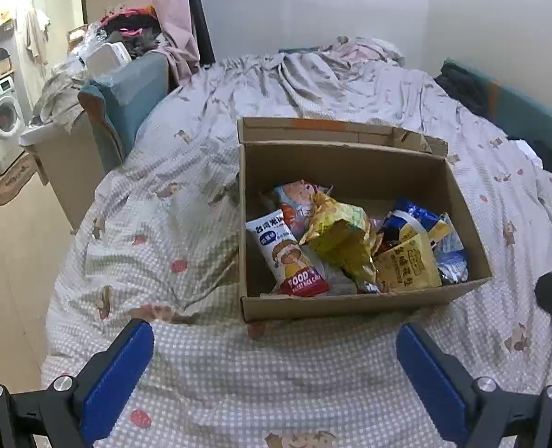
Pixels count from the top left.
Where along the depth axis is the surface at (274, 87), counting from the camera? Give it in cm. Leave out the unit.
104.1
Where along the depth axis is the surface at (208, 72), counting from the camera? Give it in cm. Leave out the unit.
103.2
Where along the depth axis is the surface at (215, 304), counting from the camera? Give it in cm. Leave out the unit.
31.1
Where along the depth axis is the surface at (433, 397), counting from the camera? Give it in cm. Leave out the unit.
6.9
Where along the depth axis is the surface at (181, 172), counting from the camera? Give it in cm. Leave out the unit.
51.2
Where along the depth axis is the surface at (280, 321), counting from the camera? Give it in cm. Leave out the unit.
29.6
